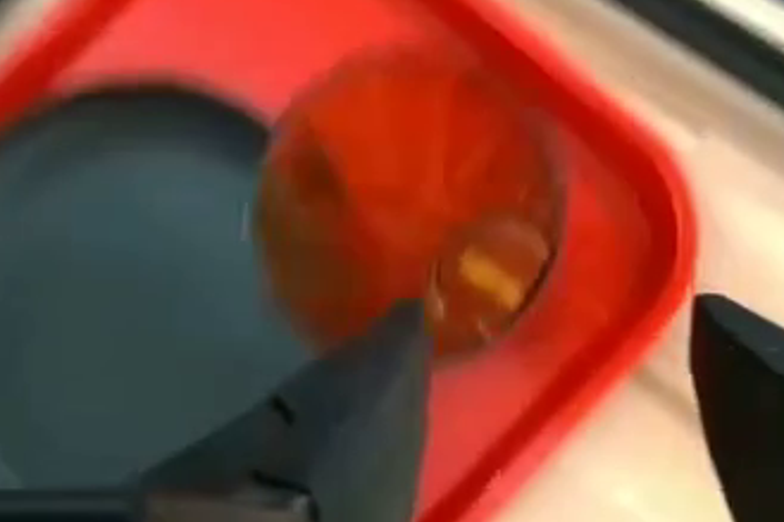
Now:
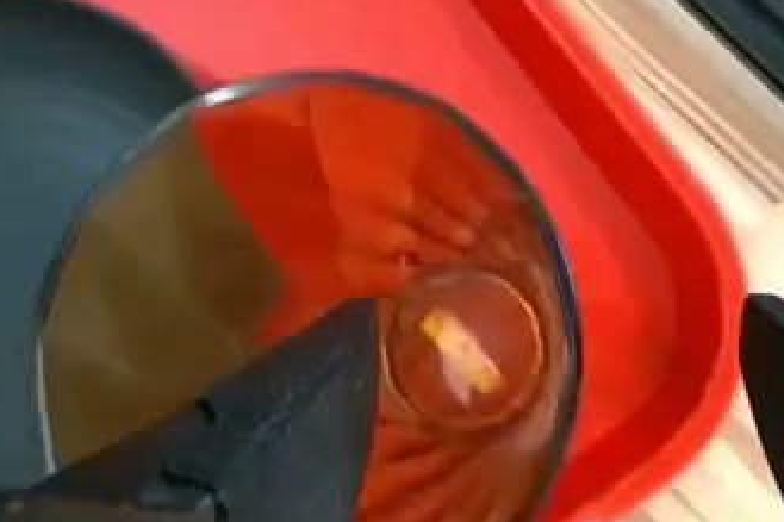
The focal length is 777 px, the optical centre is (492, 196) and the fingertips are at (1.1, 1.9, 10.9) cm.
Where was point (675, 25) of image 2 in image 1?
[616, 26]
